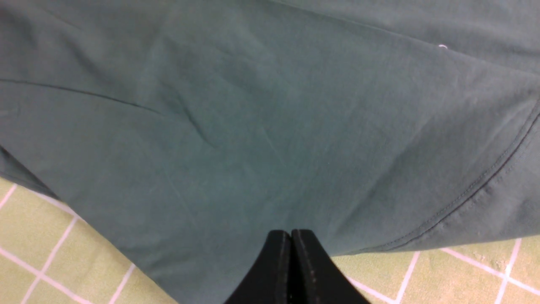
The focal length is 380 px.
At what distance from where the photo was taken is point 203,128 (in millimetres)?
249

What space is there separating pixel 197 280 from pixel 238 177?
0.215 ft

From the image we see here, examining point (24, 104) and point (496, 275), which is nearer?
point (496, 275)

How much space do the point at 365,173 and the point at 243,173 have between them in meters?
0.075

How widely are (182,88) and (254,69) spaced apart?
0.050m

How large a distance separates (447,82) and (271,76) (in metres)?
0.113

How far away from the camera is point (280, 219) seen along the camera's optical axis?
0.232m

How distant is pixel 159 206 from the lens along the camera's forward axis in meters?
0.239

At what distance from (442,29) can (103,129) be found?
0.775 feet

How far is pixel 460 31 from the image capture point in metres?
0.254

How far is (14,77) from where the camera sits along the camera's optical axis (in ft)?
0.907

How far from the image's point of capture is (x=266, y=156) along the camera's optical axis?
0.792ft

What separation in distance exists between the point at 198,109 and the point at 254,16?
7.9cm

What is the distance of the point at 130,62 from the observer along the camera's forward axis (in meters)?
0.269

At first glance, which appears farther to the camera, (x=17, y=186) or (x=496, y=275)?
(x=17, y=186)

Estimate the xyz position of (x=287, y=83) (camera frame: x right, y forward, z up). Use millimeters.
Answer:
(7, 255, 50)

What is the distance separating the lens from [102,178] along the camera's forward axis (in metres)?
0.248

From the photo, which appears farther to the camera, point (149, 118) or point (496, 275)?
point (149, 118)

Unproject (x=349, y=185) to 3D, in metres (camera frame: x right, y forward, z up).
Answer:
(0.043, 0.234, -0.016)

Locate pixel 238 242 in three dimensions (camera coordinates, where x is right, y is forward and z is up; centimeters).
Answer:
(-2.4, 23.1, -5.0)

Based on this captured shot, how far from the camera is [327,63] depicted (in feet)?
0.845
